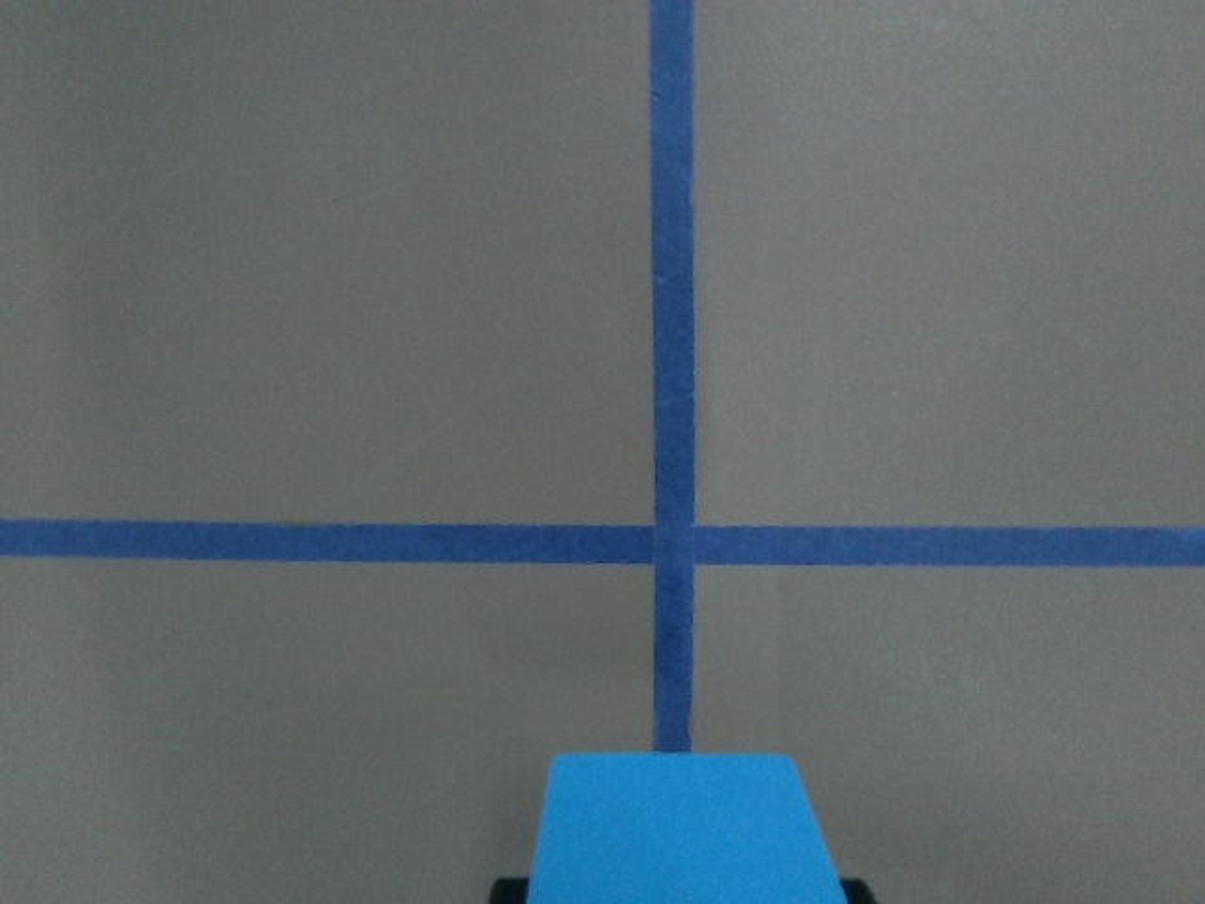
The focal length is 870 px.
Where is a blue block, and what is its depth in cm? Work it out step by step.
Location: (642, 827)
Opposite edges: (541, 828), (818, 828)
Size in the image = 818 − 541 = 277 px
True size ≈ 4.7 cm
Depth = focal length × true size ÷ size in the image = 870 × 4.7 ÷ 277 = 14.8 cm
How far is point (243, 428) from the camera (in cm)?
21.8
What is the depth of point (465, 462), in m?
0.217
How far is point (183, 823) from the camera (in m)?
0.234
